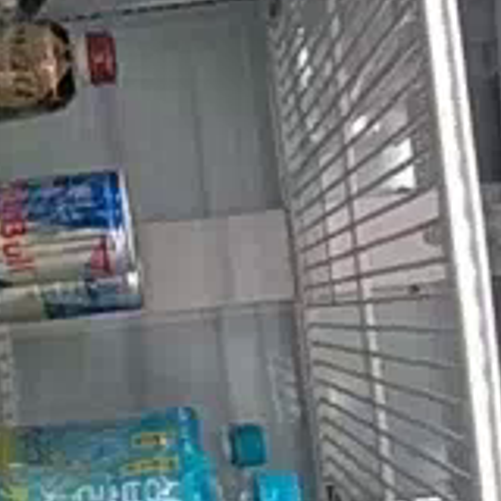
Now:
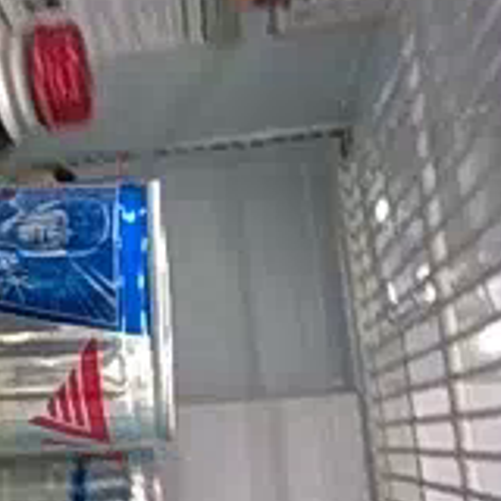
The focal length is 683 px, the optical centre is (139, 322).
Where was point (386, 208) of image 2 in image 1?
[306, 56]
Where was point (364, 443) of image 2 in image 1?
[289, 246]
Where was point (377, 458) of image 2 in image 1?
[298, 255]
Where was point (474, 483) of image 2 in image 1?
[359, 243]
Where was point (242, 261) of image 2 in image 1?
[192, 105]
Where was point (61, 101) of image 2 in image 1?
out of view
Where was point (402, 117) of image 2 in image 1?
out of view
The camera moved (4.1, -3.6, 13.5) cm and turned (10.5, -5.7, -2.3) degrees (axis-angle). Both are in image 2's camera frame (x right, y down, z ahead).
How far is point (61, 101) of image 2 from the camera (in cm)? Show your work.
Same point in image 1: out of view, so can't triangulate
Depth by eye ≈ 24.7 cm
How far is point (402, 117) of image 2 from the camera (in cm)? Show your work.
Same point in image 1: out of view, so can't triangulate
Depth by eye ≈ 35.9 cm
